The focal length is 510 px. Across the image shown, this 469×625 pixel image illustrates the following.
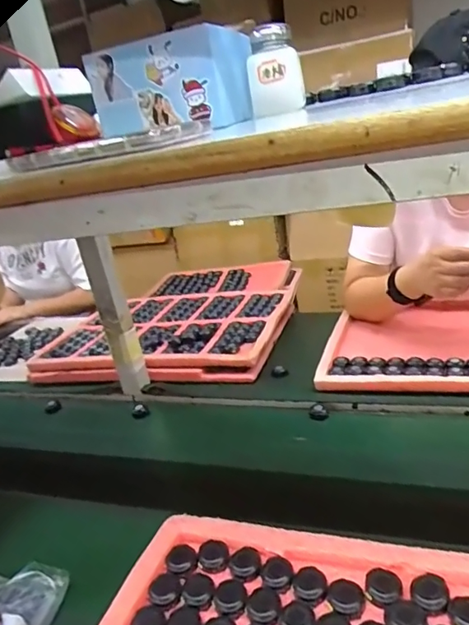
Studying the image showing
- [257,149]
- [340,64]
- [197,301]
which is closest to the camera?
[257,149]

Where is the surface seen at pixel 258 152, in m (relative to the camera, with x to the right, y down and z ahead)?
(0.013, -0.088, 0.282)

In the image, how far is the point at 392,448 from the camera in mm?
753

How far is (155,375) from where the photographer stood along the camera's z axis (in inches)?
38.97

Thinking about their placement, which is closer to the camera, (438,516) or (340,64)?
(438,516)

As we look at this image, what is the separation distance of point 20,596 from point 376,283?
0.803m

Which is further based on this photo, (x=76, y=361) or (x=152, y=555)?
(x=76, y=361)

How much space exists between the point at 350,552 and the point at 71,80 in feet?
1.956

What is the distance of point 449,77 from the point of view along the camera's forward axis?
1.732 ft

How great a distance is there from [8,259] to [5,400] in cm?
64.5

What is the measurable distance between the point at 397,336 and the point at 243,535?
24.94 inches

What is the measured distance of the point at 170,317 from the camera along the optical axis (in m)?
1.212

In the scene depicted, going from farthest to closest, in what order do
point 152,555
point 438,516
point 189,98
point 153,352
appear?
point 153,352 → point 438,516 → point 152,555 → point 189,98

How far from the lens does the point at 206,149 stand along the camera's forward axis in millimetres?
287

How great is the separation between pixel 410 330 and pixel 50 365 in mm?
758

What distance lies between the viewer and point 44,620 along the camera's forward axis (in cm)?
54.3

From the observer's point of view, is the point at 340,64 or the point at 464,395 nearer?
the point at 464,395

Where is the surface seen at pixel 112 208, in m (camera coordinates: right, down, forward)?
(-0.080, -0.068, 0.334)

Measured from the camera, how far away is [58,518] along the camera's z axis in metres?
0.794

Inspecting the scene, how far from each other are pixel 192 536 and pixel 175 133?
0.379 m

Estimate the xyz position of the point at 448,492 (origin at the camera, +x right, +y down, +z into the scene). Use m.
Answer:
(0.300, 0.253, 0.718)

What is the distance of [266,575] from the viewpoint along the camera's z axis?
452 millimetres

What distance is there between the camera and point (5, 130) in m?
0.513
